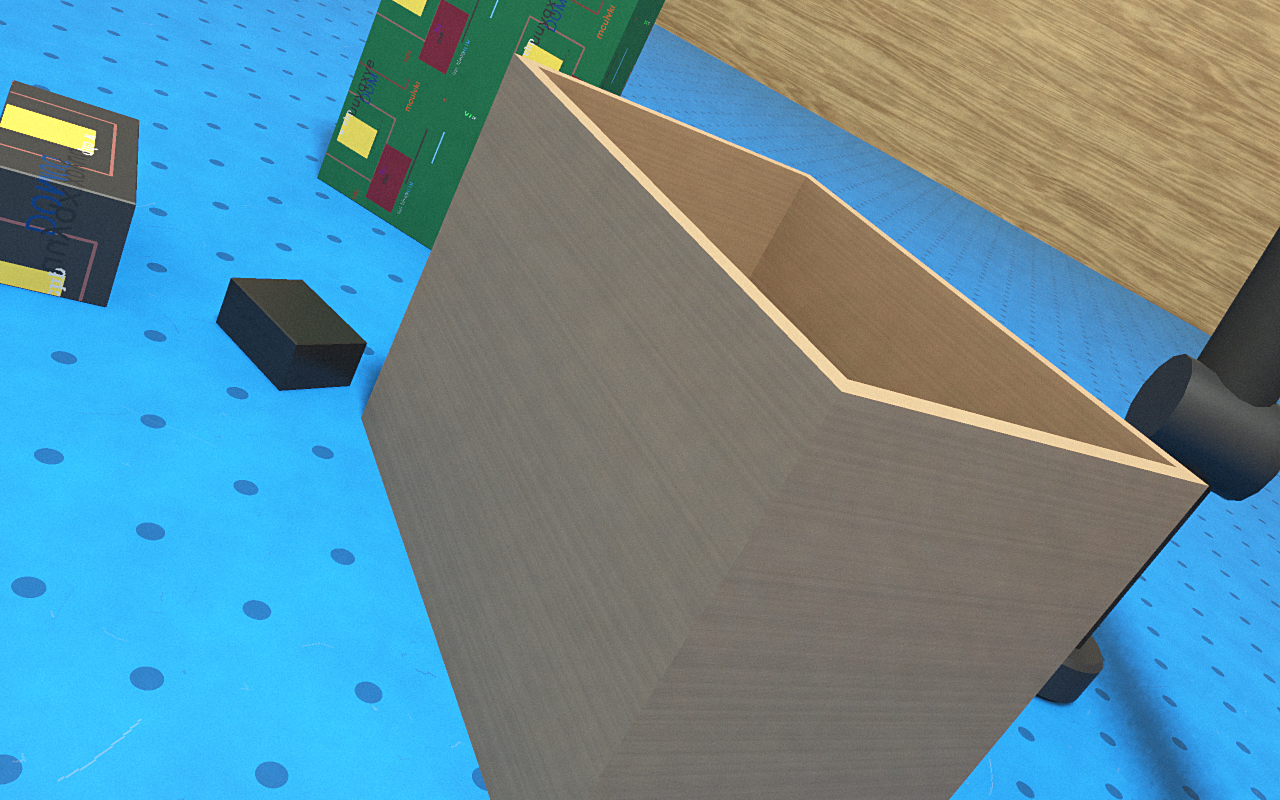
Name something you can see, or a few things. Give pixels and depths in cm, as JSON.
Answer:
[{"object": "block", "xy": [290, 333], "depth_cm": 57.0}]

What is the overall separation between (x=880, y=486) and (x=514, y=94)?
0.283 metres

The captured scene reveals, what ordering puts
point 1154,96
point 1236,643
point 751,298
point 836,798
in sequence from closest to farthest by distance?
point 751,298, point 836,798, point 1236,643, point 1154,96

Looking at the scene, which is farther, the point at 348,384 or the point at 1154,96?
the point at 1154,96

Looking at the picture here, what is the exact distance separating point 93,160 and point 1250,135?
346.3 centimetres

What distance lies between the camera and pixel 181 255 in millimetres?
657

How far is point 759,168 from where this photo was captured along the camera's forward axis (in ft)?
1.940

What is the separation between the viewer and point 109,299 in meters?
0.576

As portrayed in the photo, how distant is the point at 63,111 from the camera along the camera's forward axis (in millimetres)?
599

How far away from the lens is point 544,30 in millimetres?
781

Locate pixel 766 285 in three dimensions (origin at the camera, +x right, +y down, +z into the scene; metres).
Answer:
(0.075, -0.068, 0.619)

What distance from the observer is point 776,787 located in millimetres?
398

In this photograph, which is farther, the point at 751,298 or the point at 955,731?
the point at 955,731

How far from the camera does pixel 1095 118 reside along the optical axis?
3320 millimetres

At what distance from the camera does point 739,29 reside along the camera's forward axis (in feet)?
11.921

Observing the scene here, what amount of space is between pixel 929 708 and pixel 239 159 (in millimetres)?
685

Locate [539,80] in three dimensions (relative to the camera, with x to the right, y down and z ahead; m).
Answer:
(-0.046, -0.146, 0.479)

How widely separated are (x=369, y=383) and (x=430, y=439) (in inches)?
5.48
